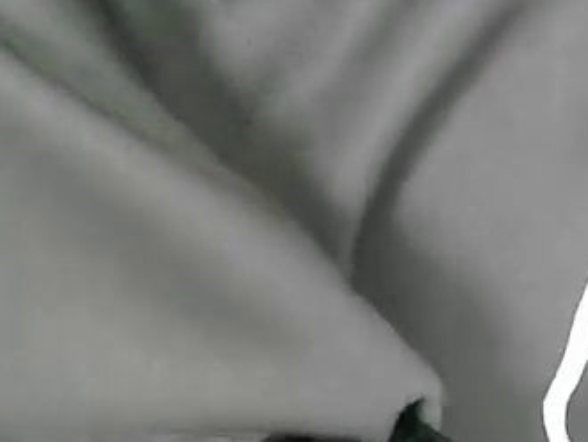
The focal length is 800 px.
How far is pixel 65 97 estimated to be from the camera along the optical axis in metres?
0.130

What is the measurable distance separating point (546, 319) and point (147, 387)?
0.069 metres

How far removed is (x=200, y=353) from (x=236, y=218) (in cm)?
2.3

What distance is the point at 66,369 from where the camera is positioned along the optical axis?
0.138 m

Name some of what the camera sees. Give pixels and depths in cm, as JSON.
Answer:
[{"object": "dark olive shirt", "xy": [578, 130], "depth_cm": 13.0}]

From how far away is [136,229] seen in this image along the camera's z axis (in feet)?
0.437

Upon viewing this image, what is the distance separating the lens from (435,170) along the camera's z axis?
0.436 feet

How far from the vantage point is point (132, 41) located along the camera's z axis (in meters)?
0.134

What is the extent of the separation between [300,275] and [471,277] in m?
0.030

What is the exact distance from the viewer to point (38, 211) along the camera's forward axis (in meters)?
0.136

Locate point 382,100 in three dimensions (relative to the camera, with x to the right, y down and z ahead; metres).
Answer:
(0.014, -0.019, 0.131)

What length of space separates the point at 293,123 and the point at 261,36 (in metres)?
0.014

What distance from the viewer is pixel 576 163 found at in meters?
0.131

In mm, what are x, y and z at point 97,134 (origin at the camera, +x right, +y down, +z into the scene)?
(-30, -13, 131)

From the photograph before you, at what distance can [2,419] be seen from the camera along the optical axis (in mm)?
141
